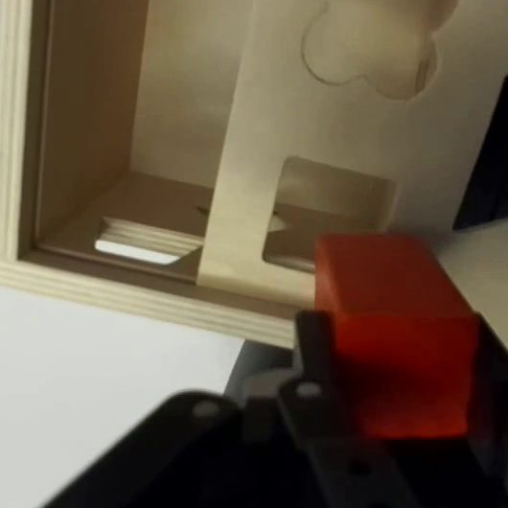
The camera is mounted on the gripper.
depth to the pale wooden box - 13 in.
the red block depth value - 6 in.
